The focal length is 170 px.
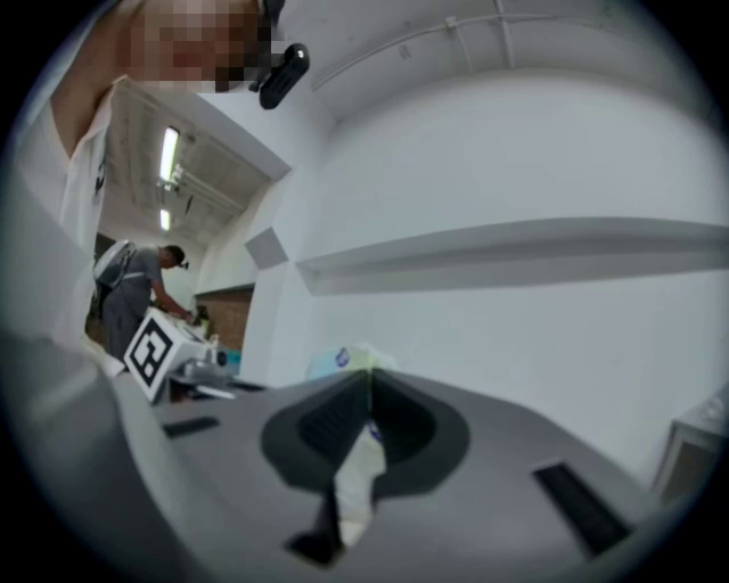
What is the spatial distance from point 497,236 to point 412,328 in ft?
1.42

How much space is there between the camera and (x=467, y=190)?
0.49 meters

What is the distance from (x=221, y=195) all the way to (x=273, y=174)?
194.9 centimetres

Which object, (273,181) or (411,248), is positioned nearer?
(411,248)

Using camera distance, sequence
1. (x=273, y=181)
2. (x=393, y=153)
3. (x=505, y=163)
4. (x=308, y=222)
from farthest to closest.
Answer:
(x=273, y=181), (x=308, y=222), (x=393, y=153), (x=505, y=163)

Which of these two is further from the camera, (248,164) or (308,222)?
(248,164)

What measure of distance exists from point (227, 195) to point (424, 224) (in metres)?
3.14

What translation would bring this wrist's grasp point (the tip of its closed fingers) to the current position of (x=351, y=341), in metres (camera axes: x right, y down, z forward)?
(-0.070, 0.185, 0.636)

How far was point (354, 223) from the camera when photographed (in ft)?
2.33

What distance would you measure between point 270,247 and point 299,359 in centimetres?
63.5

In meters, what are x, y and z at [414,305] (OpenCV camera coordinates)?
(0.174, 0.069, 0.642)

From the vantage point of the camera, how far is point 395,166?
2.278ft

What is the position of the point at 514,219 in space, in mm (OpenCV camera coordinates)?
(419, -197, 387)

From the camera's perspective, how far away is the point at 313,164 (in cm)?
106.5

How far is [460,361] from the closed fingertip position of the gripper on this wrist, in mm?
542

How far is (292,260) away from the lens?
0.88m

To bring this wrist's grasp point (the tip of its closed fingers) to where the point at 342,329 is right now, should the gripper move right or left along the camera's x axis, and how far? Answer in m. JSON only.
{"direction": "left", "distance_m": 0.116}

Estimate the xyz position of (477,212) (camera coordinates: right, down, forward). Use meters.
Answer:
(0.335, -0.231, 0.451)

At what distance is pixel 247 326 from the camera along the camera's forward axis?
952 millimetres

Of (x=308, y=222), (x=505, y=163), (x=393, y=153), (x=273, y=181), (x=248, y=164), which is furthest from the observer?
(x=248, y=164)

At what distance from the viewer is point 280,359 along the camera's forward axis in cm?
76.3

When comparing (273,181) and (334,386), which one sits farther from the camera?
(273,181)

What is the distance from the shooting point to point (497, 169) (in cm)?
44.6

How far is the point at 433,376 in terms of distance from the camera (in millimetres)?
536

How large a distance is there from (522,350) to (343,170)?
1.22m

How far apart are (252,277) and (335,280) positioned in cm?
85.1

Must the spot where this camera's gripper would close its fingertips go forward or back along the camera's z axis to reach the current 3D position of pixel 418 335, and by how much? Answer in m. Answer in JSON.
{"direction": "forward", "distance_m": 0.497}
